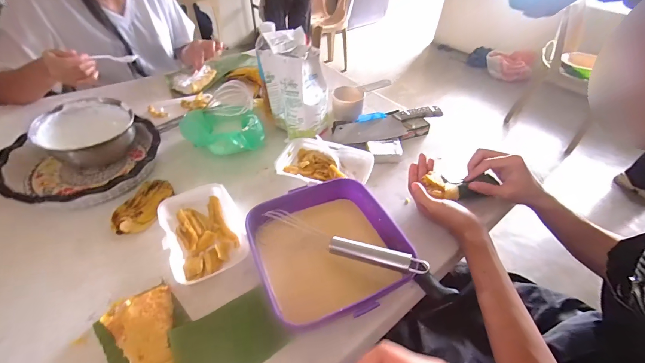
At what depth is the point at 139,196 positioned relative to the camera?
525mm

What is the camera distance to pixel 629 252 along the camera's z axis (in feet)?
1.176

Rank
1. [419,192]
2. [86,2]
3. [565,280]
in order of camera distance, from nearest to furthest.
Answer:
[419,192]
[86,2]
[565,280]

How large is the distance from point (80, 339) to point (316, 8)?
86.40 inches

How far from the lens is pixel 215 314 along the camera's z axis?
38.7 centimetres

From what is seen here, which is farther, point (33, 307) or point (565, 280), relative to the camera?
point (565, 280)

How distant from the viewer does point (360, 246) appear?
401 millimetres

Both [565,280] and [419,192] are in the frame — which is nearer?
[419,192]

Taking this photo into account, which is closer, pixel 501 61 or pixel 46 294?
pixel 46 294

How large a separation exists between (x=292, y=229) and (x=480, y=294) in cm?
29.3

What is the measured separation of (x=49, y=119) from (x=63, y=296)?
1.209 ft

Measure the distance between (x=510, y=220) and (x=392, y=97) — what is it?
1227 millimetres

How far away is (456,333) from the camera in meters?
0.590

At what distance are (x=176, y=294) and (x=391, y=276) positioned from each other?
308 mm

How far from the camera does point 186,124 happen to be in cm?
59.0

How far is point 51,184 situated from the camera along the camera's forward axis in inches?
21.05

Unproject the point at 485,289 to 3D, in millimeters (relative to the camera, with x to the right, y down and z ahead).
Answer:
(238, 158, 424)

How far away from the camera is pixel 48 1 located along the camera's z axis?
704 mm

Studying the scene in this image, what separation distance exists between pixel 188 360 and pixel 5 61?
87.3 cm

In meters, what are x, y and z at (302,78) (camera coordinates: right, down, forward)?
(-0.039, -0.197, 0.555)

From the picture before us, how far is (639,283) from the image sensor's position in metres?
0.345

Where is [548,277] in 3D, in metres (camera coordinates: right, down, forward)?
(0.966, 0.412, 1.242)

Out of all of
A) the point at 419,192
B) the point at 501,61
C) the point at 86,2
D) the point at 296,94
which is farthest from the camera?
the point at 501,61
